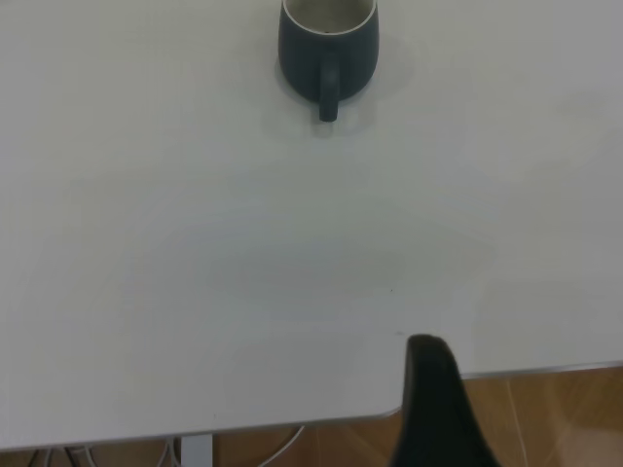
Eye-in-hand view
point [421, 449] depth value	8.5 cm
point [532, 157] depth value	54.3 cm
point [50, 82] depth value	57.9 cm
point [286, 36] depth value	50.8 cm
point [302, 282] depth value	49.2 cm
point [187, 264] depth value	49.9 cm
